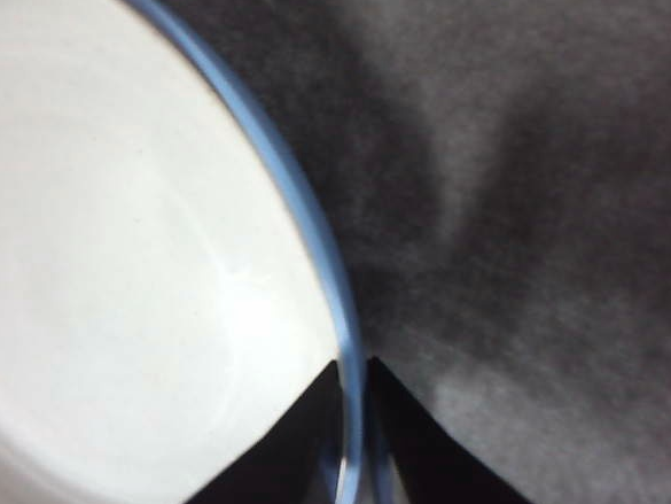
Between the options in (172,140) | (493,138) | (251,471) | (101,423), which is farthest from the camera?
(101,423)

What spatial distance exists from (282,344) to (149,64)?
0.07 m

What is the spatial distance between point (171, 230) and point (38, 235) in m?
0.05

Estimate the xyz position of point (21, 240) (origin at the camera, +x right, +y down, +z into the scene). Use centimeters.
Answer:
(-10.0, -0.4, 16.9)

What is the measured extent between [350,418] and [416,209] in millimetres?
47

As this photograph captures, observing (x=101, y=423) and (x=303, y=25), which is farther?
(x=101, y=423)

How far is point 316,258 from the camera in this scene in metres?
0.11

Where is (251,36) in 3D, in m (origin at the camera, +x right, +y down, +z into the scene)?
(-0.018, -0.047, 0.115)

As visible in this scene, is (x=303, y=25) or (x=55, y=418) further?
(x=55, y=418)

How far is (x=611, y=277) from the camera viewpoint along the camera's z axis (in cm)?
9.5

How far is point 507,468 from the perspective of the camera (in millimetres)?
120

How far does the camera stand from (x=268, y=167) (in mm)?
108

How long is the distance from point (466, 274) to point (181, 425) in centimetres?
10.8

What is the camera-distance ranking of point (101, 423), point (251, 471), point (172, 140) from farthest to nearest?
1. point (101, 423)
2. point (172, 140)
3. point (251, 471)

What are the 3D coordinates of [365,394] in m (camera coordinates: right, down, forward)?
(0.006, 0.031, 0.112)

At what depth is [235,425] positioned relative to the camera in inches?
6.13

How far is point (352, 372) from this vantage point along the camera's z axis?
0.11 metres

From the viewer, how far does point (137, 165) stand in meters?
0.14

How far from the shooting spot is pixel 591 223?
9.4cm

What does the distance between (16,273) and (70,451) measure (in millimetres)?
72

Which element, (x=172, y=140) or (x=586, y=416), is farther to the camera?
(x=172, y=140)

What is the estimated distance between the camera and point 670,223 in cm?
8.8

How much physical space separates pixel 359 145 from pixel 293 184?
0.055ft
